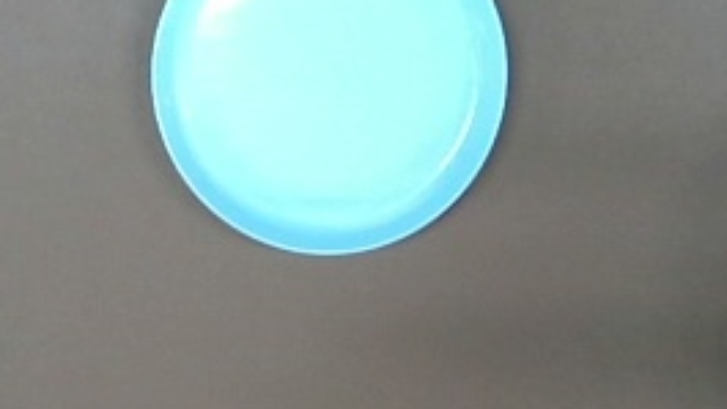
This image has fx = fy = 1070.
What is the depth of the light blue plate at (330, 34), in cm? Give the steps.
True size ≈ 18.5 cm
Edge pixels: (155, 74), (506, 74)
Size in the image = 506 - 155 = 351 px
Depth = focal length * true size / size in the image = 1070 * 18.5 / 351 = 56.4 cm
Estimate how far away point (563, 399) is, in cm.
61.2
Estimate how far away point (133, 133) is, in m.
0.585
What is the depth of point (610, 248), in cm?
59.0
